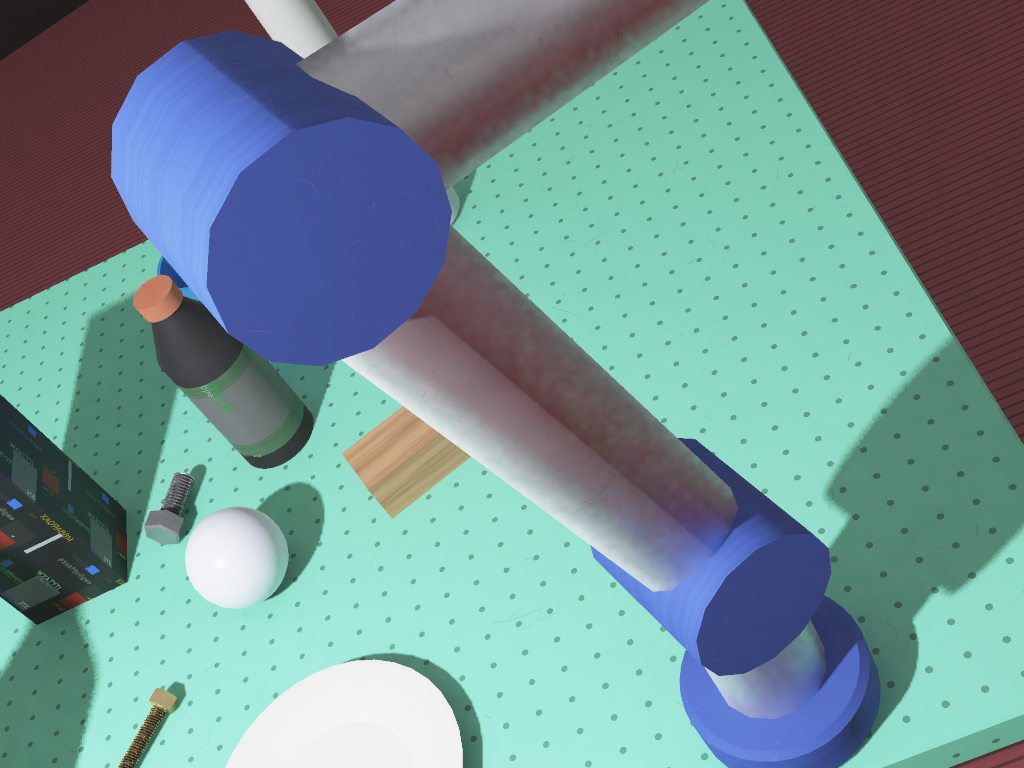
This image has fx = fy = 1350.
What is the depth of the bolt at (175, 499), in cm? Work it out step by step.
Actual span ≈ 5.4 cm
Edge pixels: (159, 542), (186, 473)
Span in the image = √((186 − 159)² + (542 − 473)²) = 74 px
Depth = focal length × actual span / span in the image = 1350 × 5.4 / 74 = 98.5 cm
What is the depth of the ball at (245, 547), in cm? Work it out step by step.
Actual span ≈ 6.4 cm
Edge pixels: (200, 593), (272, 521)
Span in the image = √((272 − 200)² + (593 − 521)²) = 102 px
Depth = focal length × actual span / span in the image = 1350 × 6.4 / 102 = 84.7 cm
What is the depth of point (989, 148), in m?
1.750
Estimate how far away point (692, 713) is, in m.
0.687
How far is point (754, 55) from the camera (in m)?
1.054
